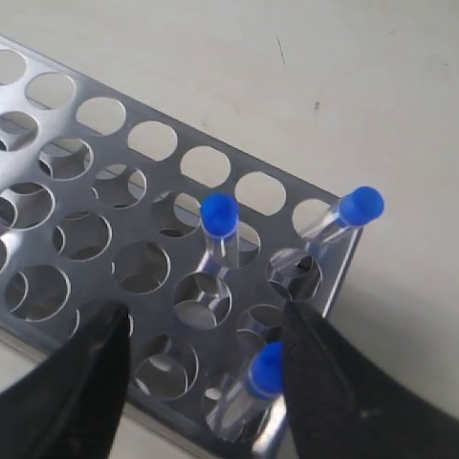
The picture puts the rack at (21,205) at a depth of nineteen centimetres.
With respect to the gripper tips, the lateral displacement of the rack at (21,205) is eight centimetres to the left.
